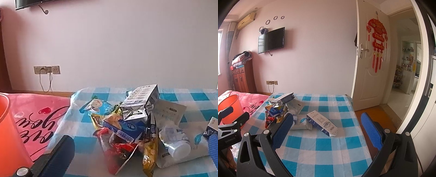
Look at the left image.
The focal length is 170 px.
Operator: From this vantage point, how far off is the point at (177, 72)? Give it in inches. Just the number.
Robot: 59.2
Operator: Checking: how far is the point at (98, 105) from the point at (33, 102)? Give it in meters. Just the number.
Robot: 0.460
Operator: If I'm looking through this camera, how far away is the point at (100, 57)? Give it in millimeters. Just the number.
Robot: 1597
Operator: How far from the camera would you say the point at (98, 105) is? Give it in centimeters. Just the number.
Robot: 45.3
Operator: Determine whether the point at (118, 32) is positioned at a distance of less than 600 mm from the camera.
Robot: No.
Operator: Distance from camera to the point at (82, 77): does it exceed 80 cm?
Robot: Yes.
